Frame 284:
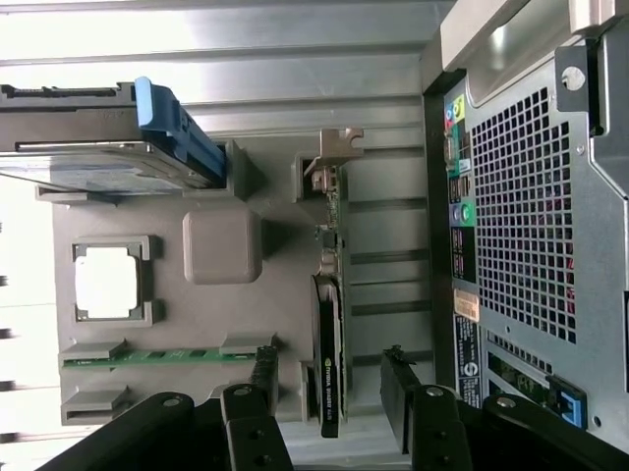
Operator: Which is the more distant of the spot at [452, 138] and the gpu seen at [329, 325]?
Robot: It would be the spot at [452, 138].
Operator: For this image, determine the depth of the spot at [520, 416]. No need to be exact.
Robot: It's 4 inches away.
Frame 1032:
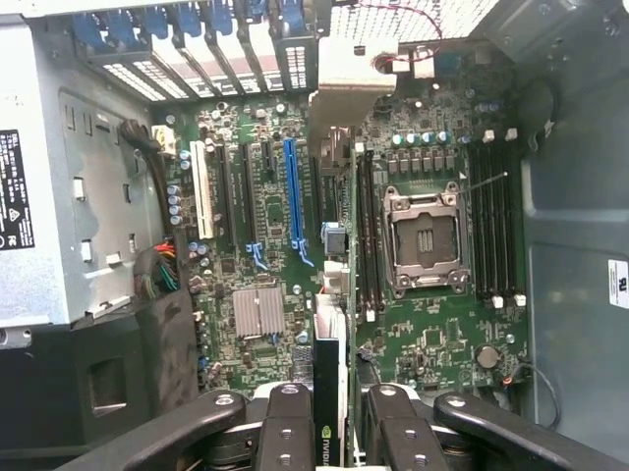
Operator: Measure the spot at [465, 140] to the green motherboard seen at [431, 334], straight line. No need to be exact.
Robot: My estimate is 7 inches.
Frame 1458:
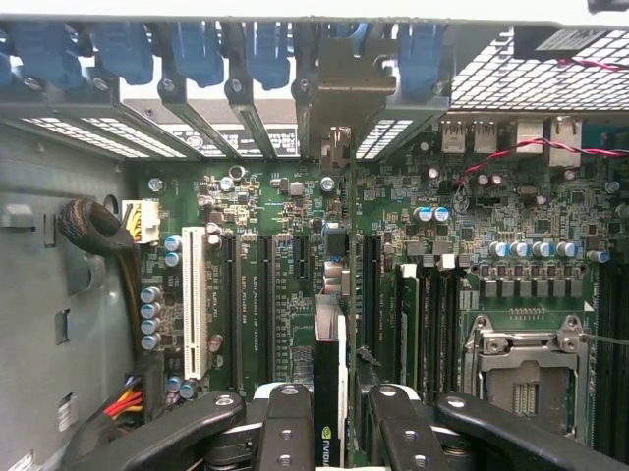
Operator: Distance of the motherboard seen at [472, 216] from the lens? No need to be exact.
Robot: Approximately 9 inches.
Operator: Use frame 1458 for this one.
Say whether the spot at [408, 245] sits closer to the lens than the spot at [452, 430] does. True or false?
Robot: false
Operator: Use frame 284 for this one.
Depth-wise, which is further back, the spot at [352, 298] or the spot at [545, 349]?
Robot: The spot at [352, 298] is more distant.
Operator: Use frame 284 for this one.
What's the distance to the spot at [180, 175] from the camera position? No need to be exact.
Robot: Approximately 8 inches.
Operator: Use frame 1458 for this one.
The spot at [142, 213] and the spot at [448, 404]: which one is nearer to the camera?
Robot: That would be the spot at [448, 404].
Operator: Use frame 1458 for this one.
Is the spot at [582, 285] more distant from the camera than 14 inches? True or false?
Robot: false
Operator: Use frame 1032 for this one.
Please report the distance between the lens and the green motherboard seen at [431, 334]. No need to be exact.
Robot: I'd estimate 14 inches.
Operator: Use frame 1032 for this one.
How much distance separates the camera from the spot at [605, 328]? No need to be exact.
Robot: 10 inches, roughly.
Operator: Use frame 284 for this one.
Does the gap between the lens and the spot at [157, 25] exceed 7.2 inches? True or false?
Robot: true
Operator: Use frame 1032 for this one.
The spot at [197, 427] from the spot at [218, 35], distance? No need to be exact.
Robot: That's roughly 9 inches.
